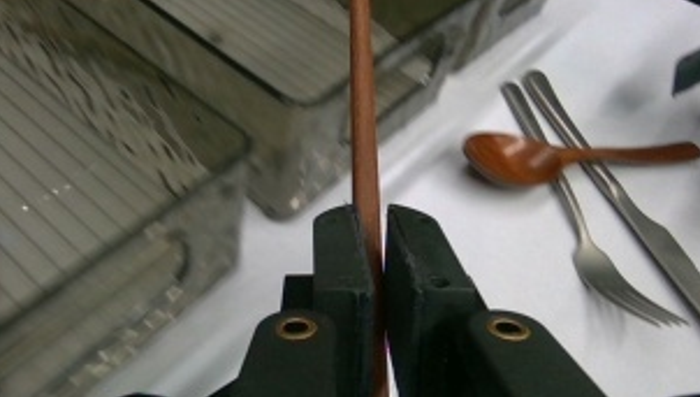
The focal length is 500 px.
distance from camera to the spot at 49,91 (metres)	0.264
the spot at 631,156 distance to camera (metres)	0.320
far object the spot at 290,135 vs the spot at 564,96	spot at 564,96
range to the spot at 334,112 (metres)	0.208
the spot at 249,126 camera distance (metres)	0.212
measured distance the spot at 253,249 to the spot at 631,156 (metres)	0.241
